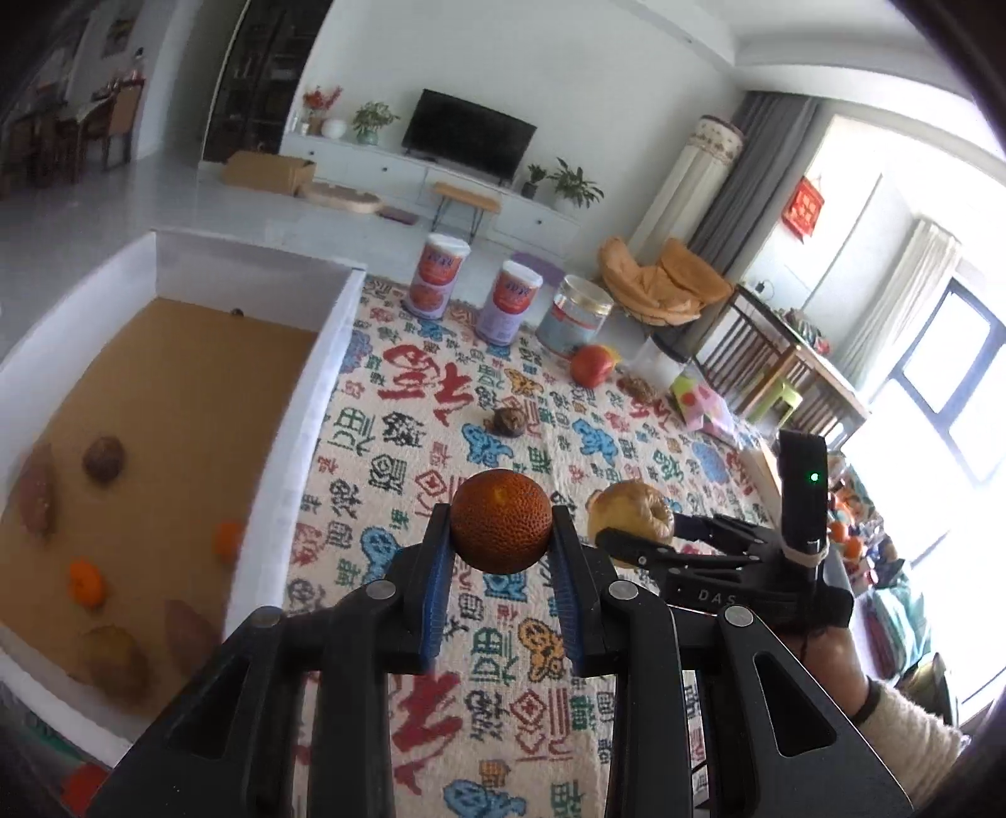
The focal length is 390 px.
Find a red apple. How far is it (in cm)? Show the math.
Position in the image: (591, 365)
Endpoints: (579, 384), (602, 347)
Span in pixels = sqrt((602 - 579)^2 + (384 - 347)^2) = 44 px
Real span ≈ 6.9 cm
Distance from the camera = focal length * real span / span in pixels = 390 * 6.9 / 44 = 61.2 cm
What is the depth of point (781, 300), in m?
2.066
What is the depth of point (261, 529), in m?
0.169
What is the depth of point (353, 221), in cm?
207.7
